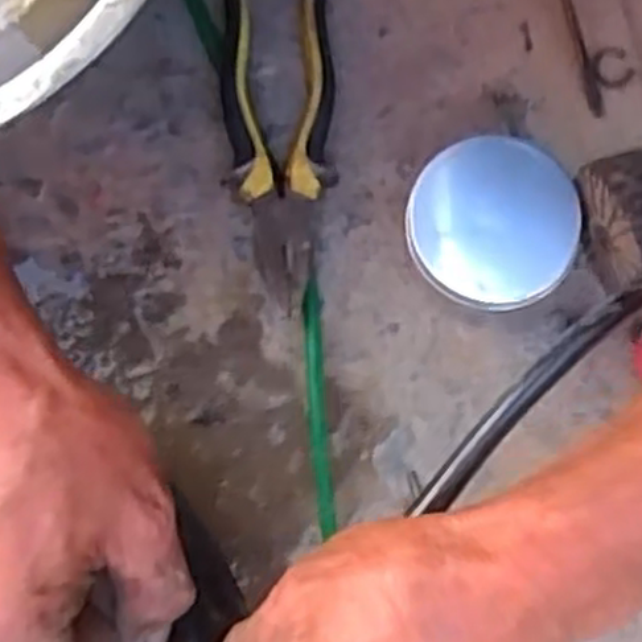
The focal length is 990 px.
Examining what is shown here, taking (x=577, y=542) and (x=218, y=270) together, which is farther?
(x=218, y=270)

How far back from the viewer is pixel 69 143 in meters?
0.546

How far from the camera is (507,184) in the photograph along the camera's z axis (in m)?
0.462

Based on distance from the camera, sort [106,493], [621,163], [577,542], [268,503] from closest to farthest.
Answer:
[577,542] → [106,493] → [621,163] → [268,503]

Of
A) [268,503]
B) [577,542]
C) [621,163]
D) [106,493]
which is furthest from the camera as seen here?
[268,503]

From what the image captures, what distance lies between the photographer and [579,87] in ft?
1.741

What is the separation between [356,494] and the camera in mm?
505

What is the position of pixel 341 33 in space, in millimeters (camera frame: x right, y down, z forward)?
(11, -160, 544)

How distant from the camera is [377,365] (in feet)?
1.705

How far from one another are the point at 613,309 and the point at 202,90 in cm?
29.7

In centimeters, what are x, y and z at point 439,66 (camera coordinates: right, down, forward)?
(6.5, -14.1, 53.7)

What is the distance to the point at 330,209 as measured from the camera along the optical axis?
528 millimetres

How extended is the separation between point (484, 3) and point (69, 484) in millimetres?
366

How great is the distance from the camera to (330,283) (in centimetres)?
52.7

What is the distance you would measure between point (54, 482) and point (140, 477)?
2.8cm

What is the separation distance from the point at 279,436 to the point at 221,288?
8.5 centimetres

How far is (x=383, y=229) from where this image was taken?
526mm

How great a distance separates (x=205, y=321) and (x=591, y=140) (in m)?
0.231

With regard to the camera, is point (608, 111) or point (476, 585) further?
point (608, 111)

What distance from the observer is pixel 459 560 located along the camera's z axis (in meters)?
0.286

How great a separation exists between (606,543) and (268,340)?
0.272m

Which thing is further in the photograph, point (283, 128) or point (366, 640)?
point (283, 128)

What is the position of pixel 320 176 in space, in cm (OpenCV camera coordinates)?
(0.0, -7.5, 50.7)
